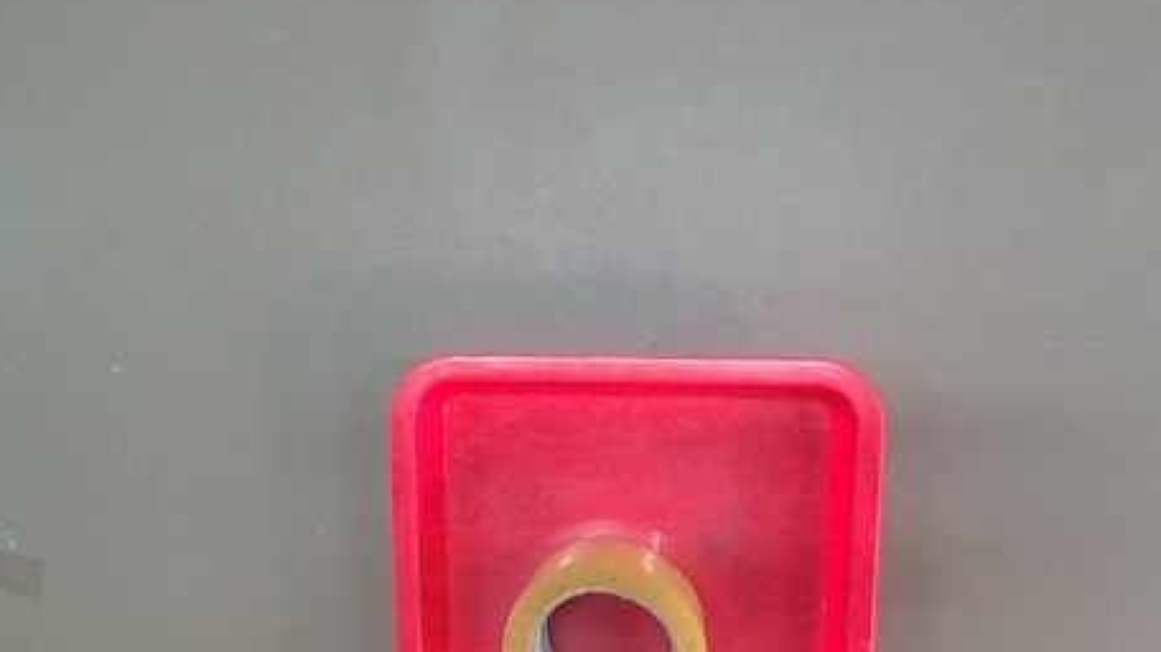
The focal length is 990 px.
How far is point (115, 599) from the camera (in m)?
0.59
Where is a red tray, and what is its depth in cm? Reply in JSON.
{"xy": [724, 464], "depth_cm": 56.0}
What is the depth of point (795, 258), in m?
0.54
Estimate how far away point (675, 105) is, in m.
0.53
